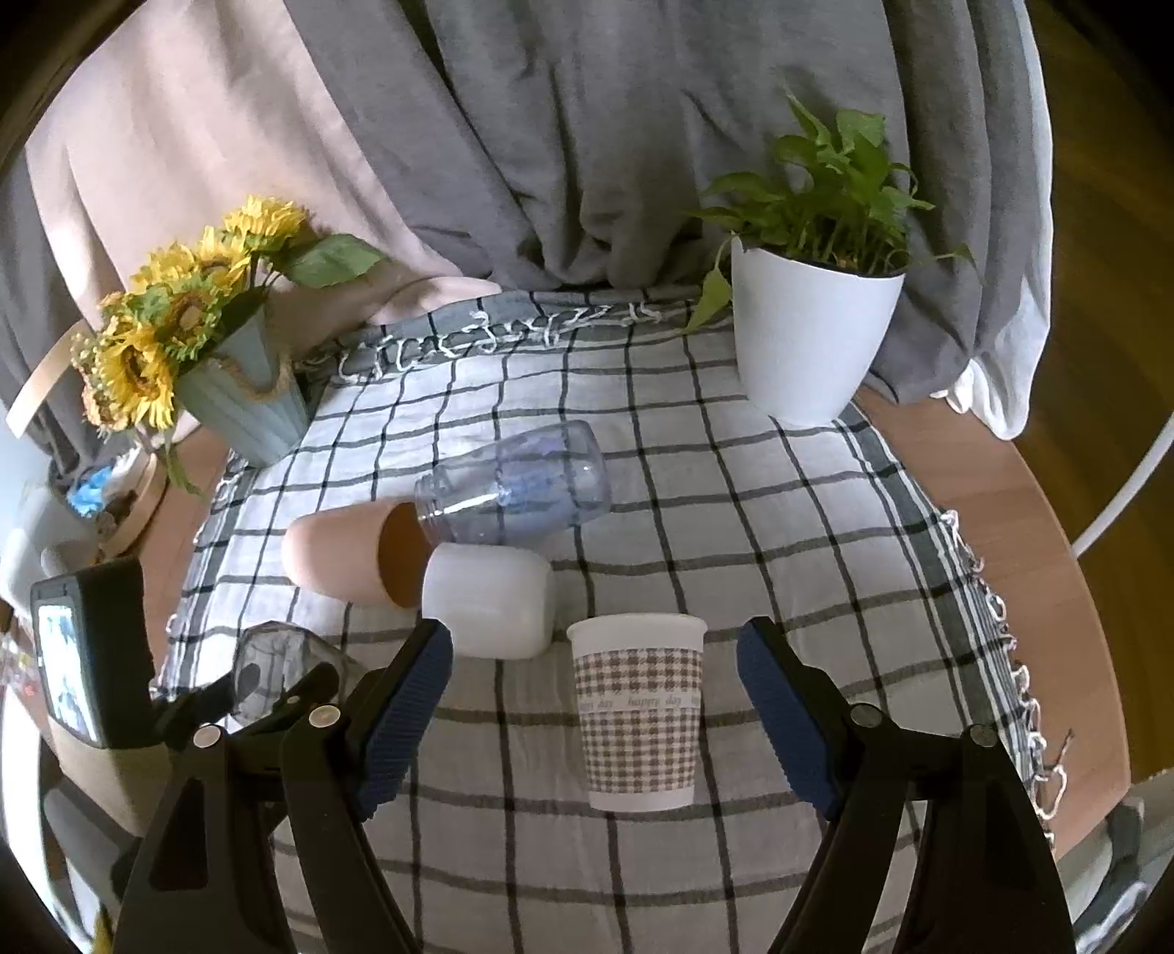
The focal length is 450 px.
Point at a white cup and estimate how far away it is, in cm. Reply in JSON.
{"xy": [491, 594], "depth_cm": 23.0}
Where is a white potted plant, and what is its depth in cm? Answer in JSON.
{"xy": [817, 253], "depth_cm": 27.5}
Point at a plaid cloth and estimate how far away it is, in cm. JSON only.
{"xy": [735, 518], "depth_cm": 31.2}
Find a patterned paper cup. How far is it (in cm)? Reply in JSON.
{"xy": [637, 664], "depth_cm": 19.4}
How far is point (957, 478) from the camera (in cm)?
31.3
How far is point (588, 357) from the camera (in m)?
0.445
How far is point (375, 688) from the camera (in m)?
0.080
